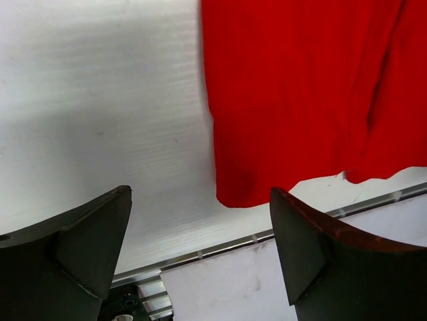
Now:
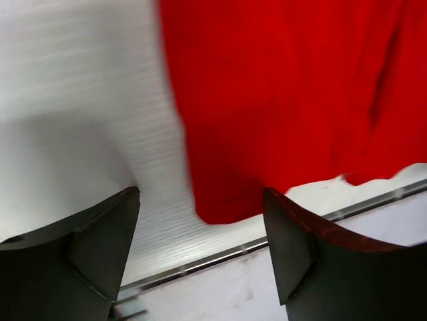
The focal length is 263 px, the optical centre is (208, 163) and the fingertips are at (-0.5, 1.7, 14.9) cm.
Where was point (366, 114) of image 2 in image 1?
[363, 120]
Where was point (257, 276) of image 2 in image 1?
[266, 267]
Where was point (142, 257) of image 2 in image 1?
[165, 240]
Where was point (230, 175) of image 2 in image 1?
[247, 166]
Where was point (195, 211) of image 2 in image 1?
[216, 197]
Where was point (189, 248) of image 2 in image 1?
[208, 233]
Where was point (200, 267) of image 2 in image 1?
[215, 253]
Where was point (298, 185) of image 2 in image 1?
[304, 181]
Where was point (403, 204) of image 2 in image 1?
[402, 205]
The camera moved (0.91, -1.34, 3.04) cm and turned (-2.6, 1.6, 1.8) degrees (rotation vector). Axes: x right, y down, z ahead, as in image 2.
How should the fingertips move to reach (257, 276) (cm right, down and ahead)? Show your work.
In image 1: (266, 267)
Lens distortion: small
Corrected for the turn = (266, 267) rotated by (2.6, -1.6, -1.8) degrees = (260, 251)
Shift in y = 251 - 276 = -25 px
Pixels from centre = 251 - 163 = 88 px
Depth = (focal length · move down - pixels from centre · move ahead) / shift = (263 · (-1.34) - 88 · 3.04) / (-25) = (-352.42 - 267.52) / (-25) = -619.94 / (-25) = 24.8 cm
Right of the camera ≈ 4.7 cm
Down from the camera ≈ 10.8 cm
From the fingertips = (right, down, depth) - fingertips = (4.7, 10.8, 24.8) - (-0.5, 1.7, 14.9) = (5.2, 9.1, 9.9) cm
Between the fingers? no
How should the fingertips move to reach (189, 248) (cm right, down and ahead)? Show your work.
In image 1: (208, 233)
Lens distortion: small
Corrected for the turn = (208, 233) rotated by (2.6, -1.6, -1.8) degrees = (203, 220)
Shift in y = 220 - 248 = -28 px
Pixels from centre = 220 - 163 = 57 px
Depth = (focal length · move down - pixels from centre · move ahead) / shift = (263 · (-1.34) - 57 · 3.04) / (-28) = (-352.42 - 173.28) / (-28) = -525.7 / (-28) = 18.8 cm
Right of the camera = (x - centre x) · depth / focal length = (189 - 208) · 18.8 / 263 = -1.4 cm
Down from the camera = (y - centre y) · depth / focal length = (248 - 163) · 18.8 / 263 = 6.1 cm
From the fingertips = (right, down, depth) - fingertips = (-1.4, 6.1, 18.8) - (-0.5, 1.7, 14.9) = (-0.9, 4.4, 3.9) cm
Between the fingers? no
